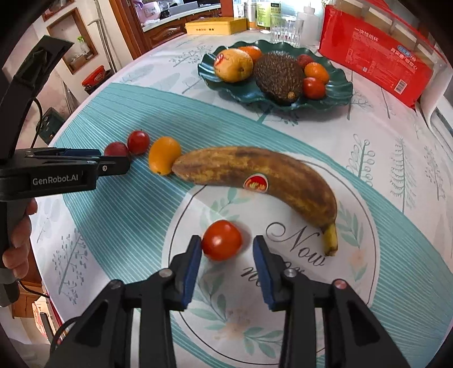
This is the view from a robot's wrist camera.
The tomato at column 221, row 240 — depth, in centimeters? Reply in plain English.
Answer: From where the picture was taken, the tomato at column 221, row 240 is about 11.6 centimeters away.
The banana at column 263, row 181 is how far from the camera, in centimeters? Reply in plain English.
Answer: The z-distance from the camera to the banana at column 263, row 181 is 12.4 centimeters.
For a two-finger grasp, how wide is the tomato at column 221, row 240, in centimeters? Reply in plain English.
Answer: The tomato at column 221, row 240 measures 3.1 centimeters across.
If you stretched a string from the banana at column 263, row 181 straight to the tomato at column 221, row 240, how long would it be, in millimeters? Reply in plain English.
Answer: The vector from the banana at column 263, row 181 to the tomato at column 221, row 240 has a length of 51 millimeters.
